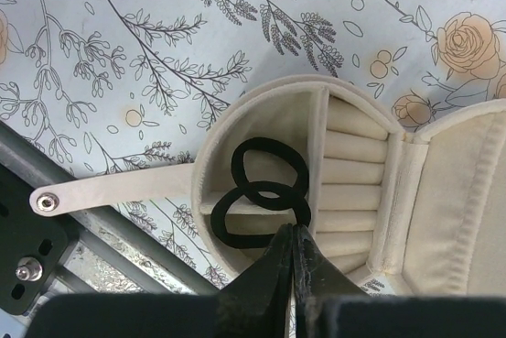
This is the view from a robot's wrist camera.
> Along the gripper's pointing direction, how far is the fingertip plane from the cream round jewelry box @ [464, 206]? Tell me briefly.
Around 0.7 cm forward.
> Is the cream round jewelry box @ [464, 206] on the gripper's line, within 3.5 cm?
no
